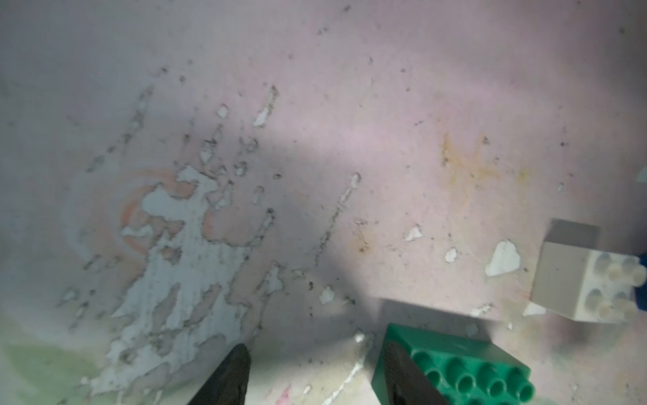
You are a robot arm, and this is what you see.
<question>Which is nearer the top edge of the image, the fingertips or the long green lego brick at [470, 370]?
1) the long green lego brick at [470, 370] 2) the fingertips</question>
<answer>2</answer>
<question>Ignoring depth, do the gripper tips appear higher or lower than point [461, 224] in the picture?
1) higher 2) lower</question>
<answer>2</answer>
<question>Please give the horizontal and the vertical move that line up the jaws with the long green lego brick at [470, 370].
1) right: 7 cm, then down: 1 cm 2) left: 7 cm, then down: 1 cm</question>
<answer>1</answer>
